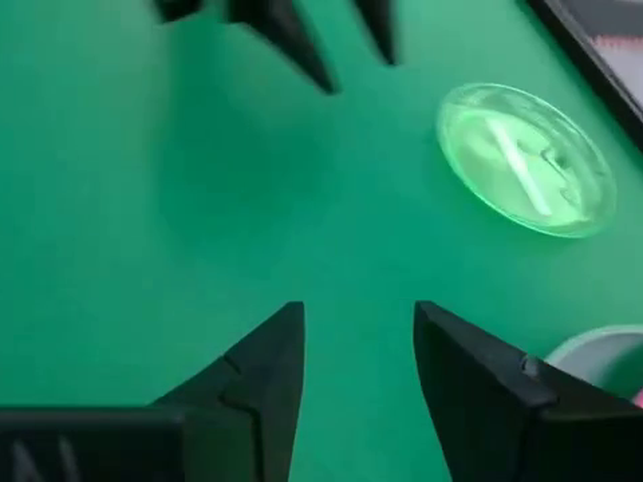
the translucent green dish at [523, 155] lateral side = right
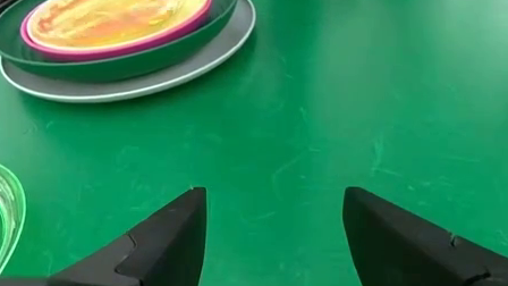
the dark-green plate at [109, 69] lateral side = left
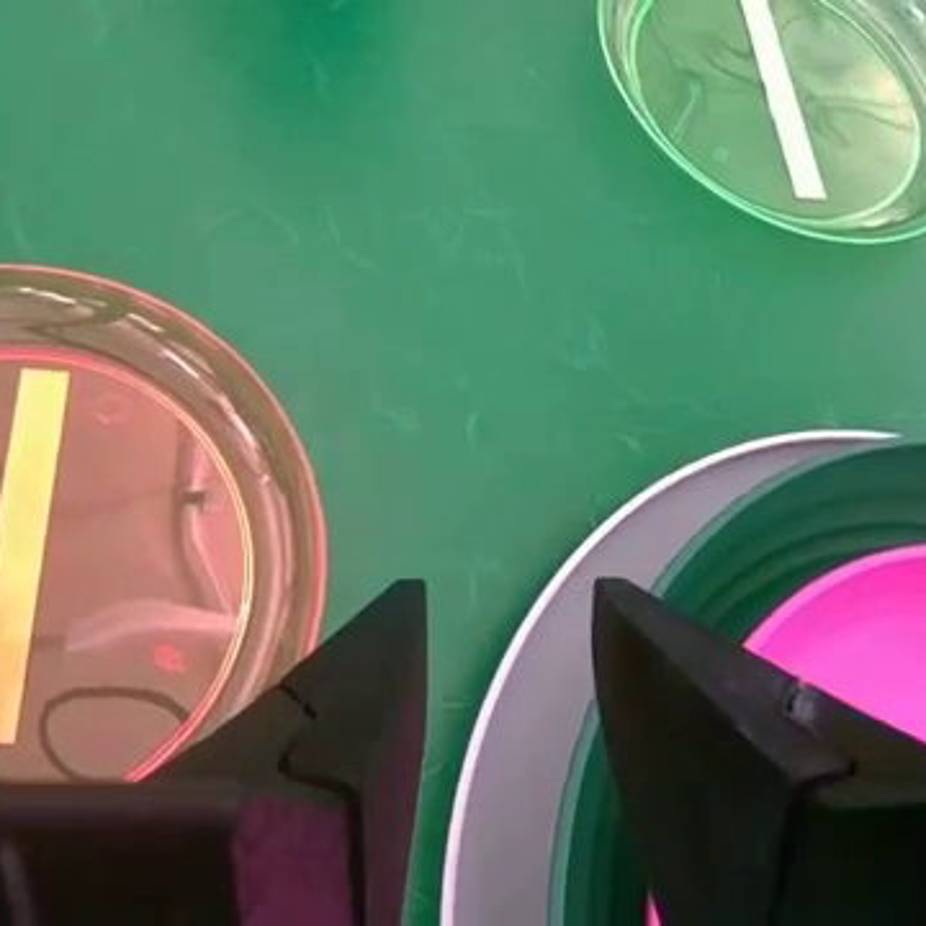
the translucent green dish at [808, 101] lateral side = right
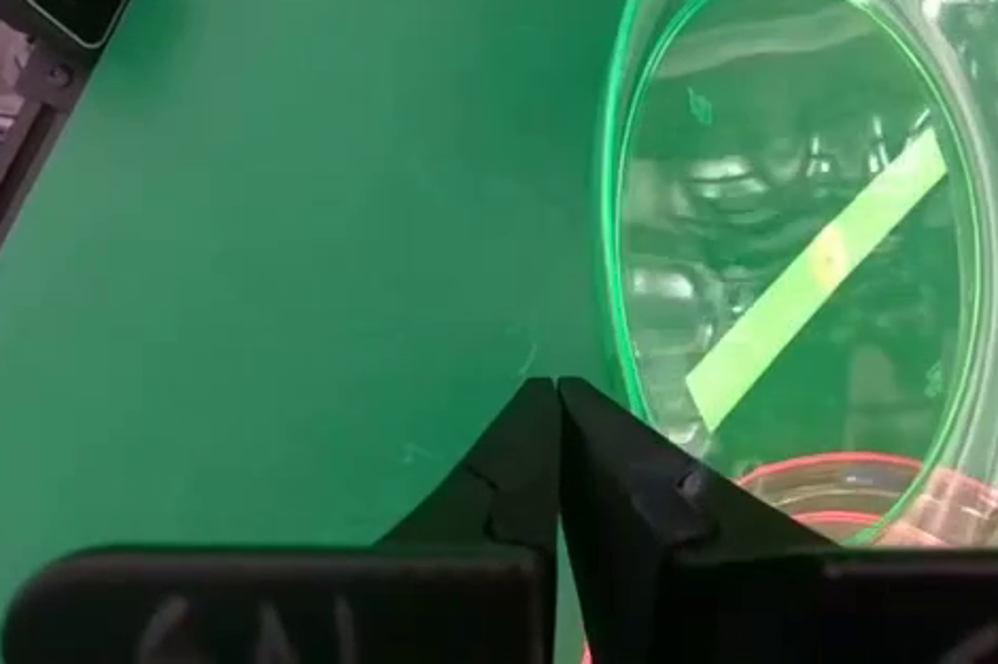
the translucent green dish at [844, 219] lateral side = right
